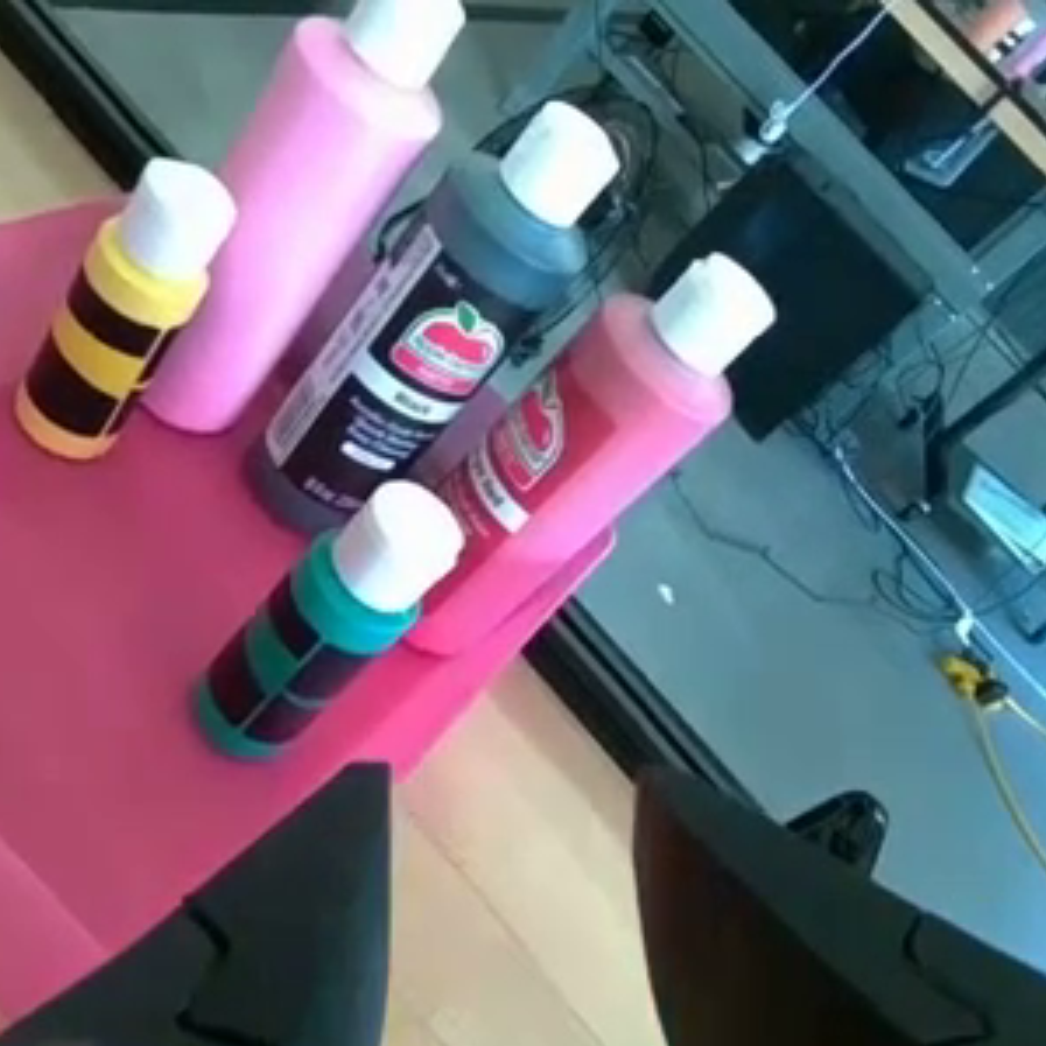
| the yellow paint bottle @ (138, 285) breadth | 3.1 centimetres |
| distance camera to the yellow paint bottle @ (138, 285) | 31.8 centimetres |
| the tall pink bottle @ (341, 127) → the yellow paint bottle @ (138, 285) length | 7.2 centimetres |
